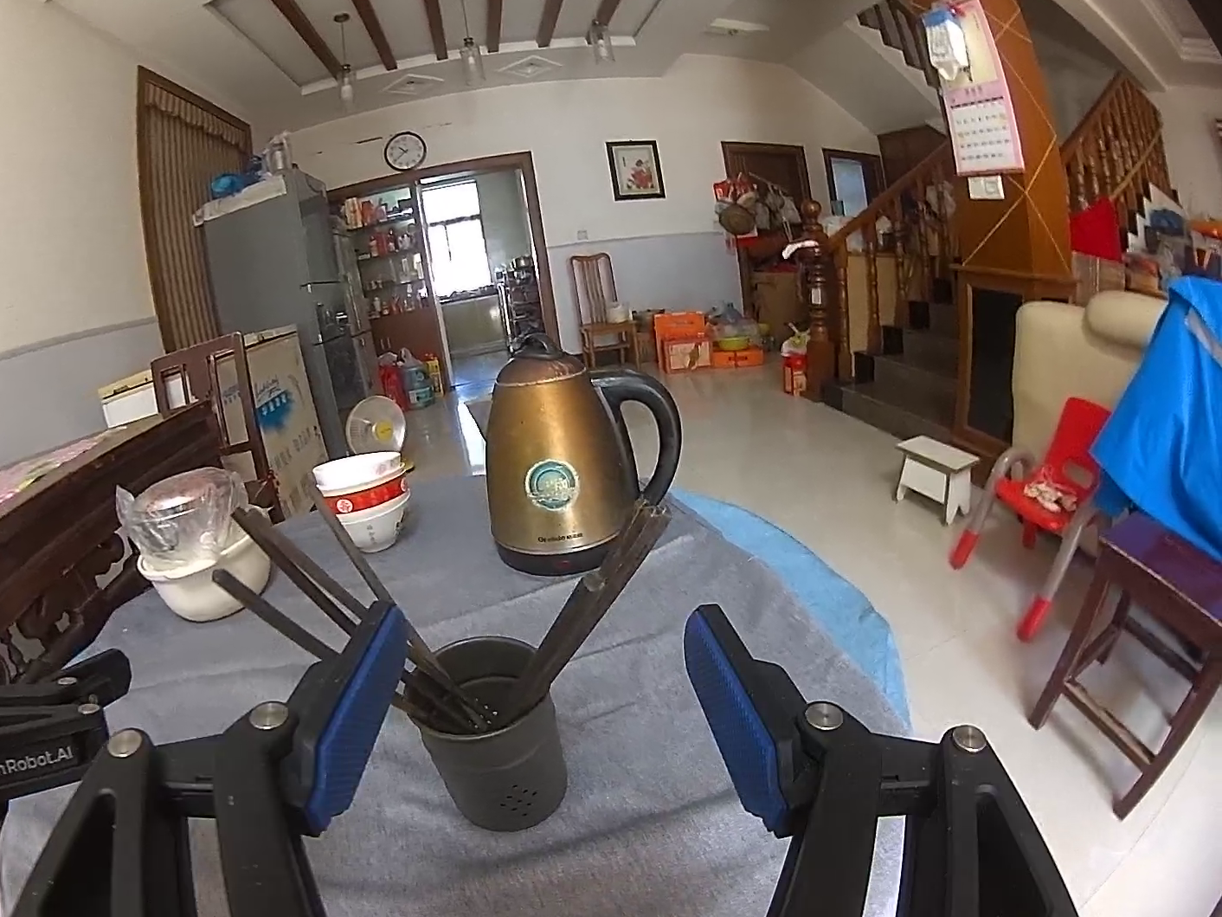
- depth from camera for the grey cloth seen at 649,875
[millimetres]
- The grey cloth seen at 649,875 sits about 223 mm away.
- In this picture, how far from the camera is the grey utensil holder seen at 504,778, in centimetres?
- 25 cm.
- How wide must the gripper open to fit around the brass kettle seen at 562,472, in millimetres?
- Looks like 201 mm.
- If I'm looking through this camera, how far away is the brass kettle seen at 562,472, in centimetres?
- 51 cm from the camera.
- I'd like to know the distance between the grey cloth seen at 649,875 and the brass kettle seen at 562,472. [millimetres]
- About 365 mm apart.
